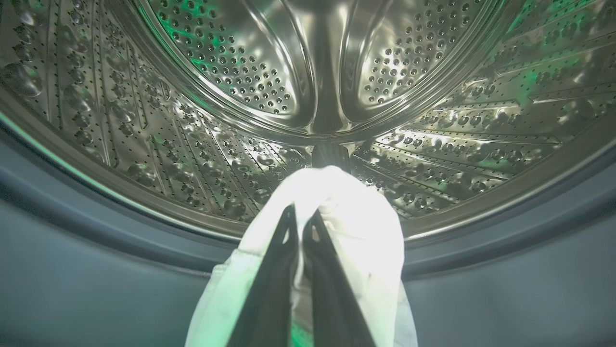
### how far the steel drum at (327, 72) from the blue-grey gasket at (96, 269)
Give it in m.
About 0.349 metres, straight-line.

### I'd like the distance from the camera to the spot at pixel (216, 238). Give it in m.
It's about 0.167 metres away.

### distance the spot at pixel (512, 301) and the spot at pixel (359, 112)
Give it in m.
Around 0.341 metres.

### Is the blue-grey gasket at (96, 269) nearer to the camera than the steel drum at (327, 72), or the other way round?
The blue-grey gasket is in front.

